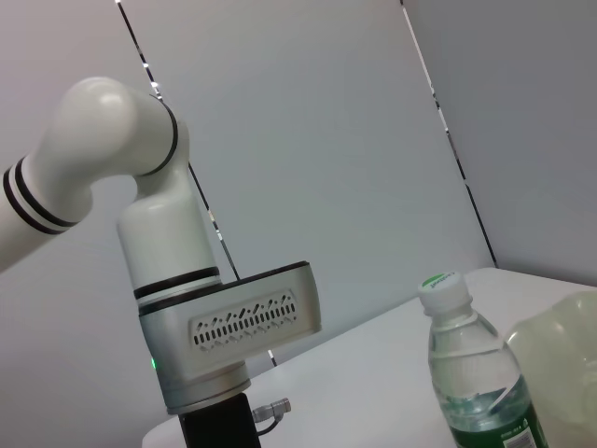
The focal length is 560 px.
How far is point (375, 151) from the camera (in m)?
0.904
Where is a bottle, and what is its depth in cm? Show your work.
Pixel: (470, 374)
Endpoints: (432, 383), (513, 353)
Size in the image = √((513 − 432)² + (383 − 353)²) = 86 px
Physical size ≈ 5.7 cm
Distance from the camera = focal length × physical size ÷ size in the image = 560 × 5.7 ÷ 86 = 37.1 cm
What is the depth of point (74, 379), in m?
0.824
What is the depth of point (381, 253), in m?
0.919
